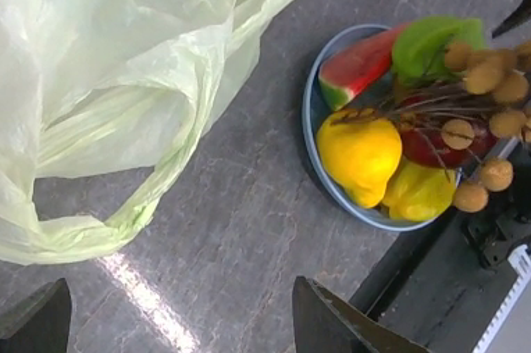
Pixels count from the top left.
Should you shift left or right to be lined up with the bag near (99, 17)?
Left.
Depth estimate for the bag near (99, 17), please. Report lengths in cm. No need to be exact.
29 centimeters.
